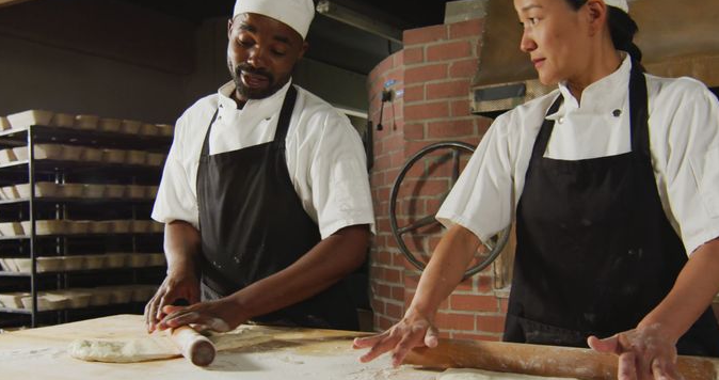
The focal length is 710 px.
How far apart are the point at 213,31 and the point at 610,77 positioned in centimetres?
598

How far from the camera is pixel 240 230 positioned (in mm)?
2051

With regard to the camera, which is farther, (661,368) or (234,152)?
(234,152)

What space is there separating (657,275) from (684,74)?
1.47 metres

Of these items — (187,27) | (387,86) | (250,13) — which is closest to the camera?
(250,13)

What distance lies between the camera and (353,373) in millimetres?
1280

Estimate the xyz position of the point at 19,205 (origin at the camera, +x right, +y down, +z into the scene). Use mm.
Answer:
(-2217, 103, 4676)

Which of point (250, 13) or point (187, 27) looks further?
point (187, 27)

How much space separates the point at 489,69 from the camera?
3117 millimetres

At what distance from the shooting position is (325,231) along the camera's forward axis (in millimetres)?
1924

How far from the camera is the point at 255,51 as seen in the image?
6.81 feet

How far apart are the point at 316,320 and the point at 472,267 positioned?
1.62 metres

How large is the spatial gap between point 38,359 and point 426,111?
8.29ft

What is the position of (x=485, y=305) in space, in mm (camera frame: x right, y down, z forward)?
(621, 569, 3472)

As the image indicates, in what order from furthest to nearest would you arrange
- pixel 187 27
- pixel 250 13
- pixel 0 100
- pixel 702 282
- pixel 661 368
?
1. pixel 187 27
2. pixel 0 100
3. pixel 250 13
4. pixel 702 282
5. pixel 661 368

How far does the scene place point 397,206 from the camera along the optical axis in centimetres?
388

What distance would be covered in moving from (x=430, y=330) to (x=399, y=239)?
7.97ft

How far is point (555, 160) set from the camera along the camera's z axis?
1669 mm

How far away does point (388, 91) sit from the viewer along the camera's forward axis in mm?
4321

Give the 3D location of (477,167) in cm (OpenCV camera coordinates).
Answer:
(29, -6, 177)

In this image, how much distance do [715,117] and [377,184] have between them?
10.1ft

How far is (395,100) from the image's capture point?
4263mm

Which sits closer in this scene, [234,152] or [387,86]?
[234,152]
